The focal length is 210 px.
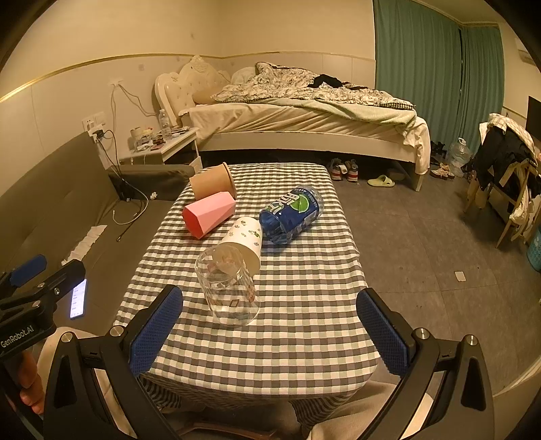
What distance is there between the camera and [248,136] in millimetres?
1414

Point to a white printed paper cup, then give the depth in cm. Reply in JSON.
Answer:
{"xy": [244, 240], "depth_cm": 28.8}

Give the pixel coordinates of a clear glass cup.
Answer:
(227, 286)

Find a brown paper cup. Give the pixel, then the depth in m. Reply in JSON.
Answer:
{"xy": [212, 181], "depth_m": 0.418}

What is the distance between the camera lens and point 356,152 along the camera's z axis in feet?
4.432

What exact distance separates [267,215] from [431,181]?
207.8 centimetres

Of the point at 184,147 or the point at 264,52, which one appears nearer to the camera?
the point at 184,147

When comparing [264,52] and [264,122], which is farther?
[264,52]

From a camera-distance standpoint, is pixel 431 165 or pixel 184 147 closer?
pixel 184 147

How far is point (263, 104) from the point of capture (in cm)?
131.3

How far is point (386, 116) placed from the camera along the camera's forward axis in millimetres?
1122

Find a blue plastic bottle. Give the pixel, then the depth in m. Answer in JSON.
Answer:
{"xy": [291, 215], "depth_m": 0.336}

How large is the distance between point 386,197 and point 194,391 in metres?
1.582

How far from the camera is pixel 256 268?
0.297 m

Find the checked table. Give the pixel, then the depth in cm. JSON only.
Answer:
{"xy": [287, 331], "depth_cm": 24.4}

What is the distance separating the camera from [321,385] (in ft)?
0.607

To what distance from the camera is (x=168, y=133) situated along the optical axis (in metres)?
1.109

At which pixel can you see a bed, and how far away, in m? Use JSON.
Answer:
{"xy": [304, 125], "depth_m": 1.316}

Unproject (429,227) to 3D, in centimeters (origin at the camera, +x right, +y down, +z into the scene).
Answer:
(106.6, 0.4, 110.1)

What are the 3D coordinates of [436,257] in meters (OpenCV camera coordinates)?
(0.956, 0.173, 0.913)

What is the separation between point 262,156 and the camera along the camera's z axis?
1792 mm

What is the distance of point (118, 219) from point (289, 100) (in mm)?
1304

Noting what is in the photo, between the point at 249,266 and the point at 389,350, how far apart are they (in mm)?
244
